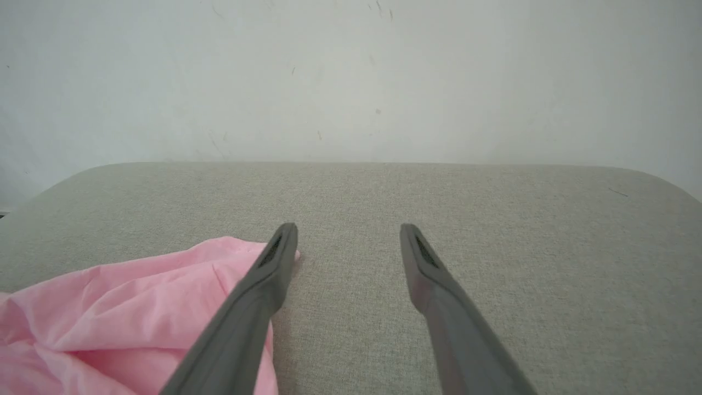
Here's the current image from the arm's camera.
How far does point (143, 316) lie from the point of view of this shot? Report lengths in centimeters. approximately 18.4 centimeters
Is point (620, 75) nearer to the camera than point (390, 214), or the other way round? point (390, 214)
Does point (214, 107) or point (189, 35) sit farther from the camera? point (214, 107)
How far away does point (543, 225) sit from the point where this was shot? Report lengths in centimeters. approximately 27.8 centimeters
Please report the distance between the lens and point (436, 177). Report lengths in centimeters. approximately 38.0 centimeters
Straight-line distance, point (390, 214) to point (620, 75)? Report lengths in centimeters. approximately 43.9 centimeters
